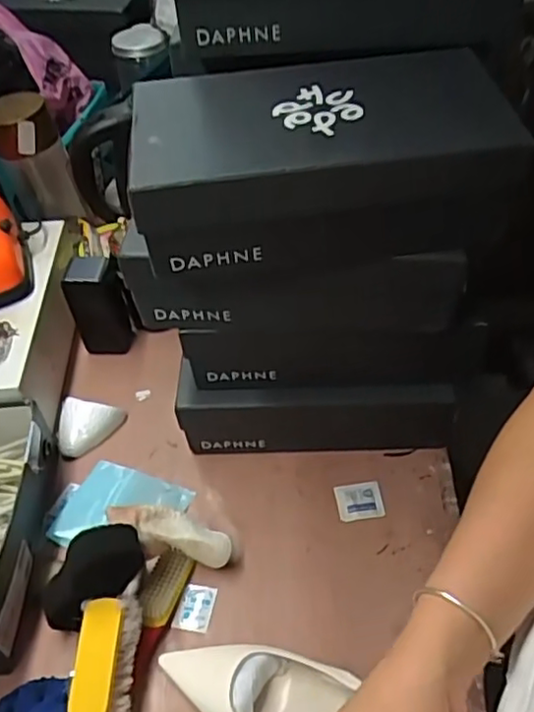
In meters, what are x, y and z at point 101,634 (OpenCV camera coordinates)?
(-0.146, 0.247, 0.580)

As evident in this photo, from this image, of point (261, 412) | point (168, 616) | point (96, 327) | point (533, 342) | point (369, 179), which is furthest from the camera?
point (533, 342)

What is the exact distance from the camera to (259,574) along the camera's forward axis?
66.7 centimetres

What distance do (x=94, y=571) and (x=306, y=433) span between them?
27.1 centimetres

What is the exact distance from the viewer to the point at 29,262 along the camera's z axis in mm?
823

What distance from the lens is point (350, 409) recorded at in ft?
2.29

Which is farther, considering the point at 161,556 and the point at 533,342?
the point at 533,342

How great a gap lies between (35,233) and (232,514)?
440 millimetres

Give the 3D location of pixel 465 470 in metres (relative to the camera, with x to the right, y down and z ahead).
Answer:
(0.354, 0.204, 1.149)

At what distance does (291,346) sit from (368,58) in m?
0.27

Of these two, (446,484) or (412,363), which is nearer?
(412,363)

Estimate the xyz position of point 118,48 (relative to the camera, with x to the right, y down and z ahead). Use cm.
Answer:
(-24.3, -50.3, 110.1)

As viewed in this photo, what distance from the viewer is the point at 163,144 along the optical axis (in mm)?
522

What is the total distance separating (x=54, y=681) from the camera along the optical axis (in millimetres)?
586

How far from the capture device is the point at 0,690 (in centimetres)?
61.1

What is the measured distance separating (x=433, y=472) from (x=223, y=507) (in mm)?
236

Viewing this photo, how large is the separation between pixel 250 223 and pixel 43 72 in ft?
2.27

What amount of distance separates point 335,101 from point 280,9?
0.323ft

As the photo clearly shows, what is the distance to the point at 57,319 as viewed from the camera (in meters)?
0.82

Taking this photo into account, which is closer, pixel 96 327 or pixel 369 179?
pixel 369 179

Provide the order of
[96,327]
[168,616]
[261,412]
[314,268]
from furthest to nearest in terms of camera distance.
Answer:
[96,327] > [261,412] > [168,616] > [314,268]

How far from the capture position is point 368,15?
0.56m

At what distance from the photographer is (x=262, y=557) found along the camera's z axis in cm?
68.0
